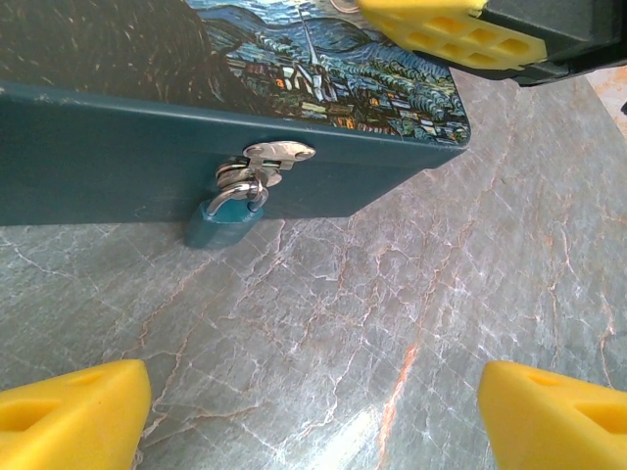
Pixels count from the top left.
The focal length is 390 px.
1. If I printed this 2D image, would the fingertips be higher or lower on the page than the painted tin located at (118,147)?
The fingertips are lower in the 2D image.
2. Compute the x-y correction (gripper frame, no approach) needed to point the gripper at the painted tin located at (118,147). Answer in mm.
You'd move 48 millimetres left and 51 millimetres up.
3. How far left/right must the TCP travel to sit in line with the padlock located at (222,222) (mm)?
Something like 32 millimetres left.
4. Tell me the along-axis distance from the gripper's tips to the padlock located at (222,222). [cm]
That'd be 5.4 centimetres.
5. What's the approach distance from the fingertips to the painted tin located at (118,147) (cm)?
Still 2.4 centimetres.
